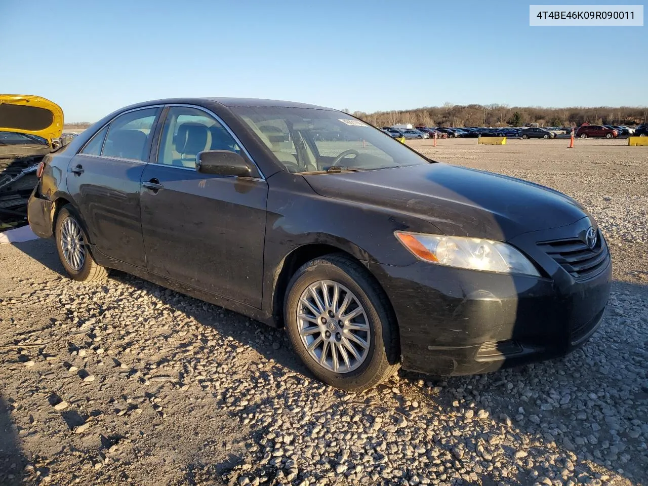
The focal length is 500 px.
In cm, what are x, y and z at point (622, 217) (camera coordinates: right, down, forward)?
(473, -40, 785)

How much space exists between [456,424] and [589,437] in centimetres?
65

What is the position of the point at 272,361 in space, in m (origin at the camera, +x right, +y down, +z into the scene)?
(-0.35, 0.80, 3.34)

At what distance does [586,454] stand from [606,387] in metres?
0.73

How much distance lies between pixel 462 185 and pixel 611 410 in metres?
1.57

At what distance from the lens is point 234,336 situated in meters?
3.72

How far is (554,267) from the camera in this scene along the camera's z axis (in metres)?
2.61

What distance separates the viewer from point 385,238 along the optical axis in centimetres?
267

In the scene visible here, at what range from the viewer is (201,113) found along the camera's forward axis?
3814 mm

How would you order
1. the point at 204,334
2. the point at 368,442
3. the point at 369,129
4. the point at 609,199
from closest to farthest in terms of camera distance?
the point at 368,442 < the point at 204,334 < the point at 369,129 < the point at 609,199

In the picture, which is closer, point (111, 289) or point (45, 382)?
point (45, 382)

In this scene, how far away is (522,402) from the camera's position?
112 inches

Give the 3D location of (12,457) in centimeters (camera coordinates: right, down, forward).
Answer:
(-147, 102, 235)

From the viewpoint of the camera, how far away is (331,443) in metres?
2.48

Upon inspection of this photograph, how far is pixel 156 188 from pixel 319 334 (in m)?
1.77

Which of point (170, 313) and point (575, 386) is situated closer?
point (575, 386)

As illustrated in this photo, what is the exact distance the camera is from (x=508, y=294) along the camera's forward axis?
8.23 ft

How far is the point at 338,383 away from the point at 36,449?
62.5 inches

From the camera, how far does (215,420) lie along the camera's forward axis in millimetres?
2672

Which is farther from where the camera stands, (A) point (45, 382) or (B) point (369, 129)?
(B) point (369, 129)

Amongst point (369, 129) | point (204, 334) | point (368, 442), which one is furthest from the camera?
point (369, 129)

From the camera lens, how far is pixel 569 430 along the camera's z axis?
2.59m

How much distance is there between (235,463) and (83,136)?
384 cm
